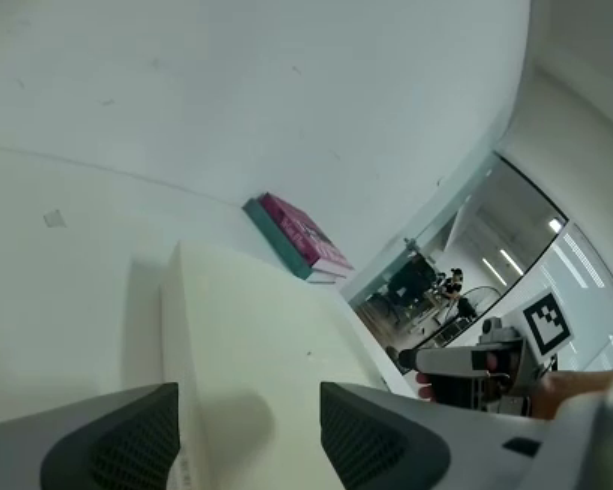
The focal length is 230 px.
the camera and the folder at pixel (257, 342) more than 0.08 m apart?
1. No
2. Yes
2

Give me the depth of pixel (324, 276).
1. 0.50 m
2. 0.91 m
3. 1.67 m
1

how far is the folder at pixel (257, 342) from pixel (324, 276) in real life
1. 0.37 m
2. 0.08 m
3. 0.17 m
1

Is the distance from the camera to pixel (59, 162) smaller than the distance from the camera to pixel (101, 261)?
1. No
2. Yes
1

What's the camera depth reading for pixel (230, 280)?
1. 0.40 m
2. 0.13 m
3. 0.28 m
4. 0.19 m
4

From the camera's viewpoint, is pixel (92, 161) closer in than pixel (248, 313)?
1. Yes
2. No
2

